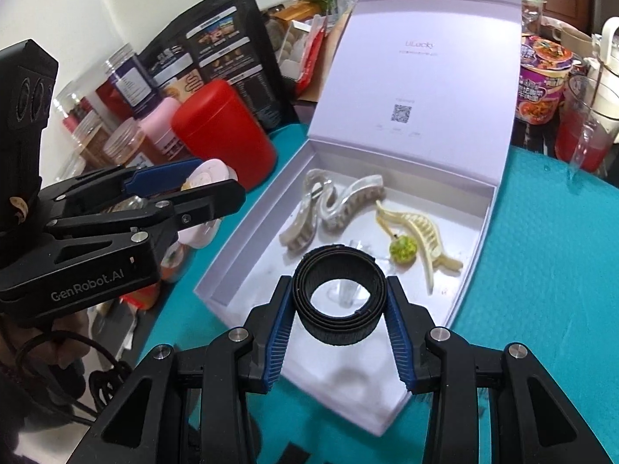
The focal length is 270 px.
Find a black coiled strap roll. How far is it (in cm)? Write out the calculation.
Pixel: (326, 263)
Endpoints: (293, 294), (386, 294)
Apparent span = 386 - 293 = 93 px
Real span: about 3.8 cm
Distance from the camera = focal length * real span / apparent span = 270 * 3.8 / 93 = 11.0 cm
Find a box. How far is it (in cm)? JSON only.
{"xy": [415, 107], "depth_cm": 24.6}
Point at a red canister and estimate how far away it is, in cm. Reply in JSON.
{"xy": [213, 122], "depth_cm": 29.3}
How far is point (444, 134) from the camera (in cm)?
23.1
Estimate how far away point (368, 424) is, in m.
0.14
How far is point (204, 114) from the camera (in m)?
0.28
